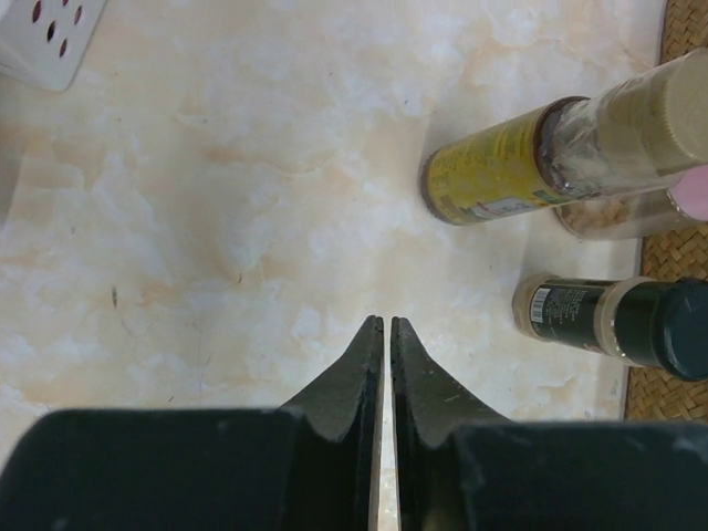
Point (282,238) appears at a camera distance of 24.3 centimeters.
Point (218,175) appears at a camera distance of 23.5 centimeters.
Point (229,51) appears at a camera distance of 23.5 centimeters.
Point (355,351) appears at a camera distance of 11.2 centimeters.
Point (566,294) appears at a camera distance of 23.4 centimeters.
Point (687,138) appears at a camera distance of 11.5 centimeters.
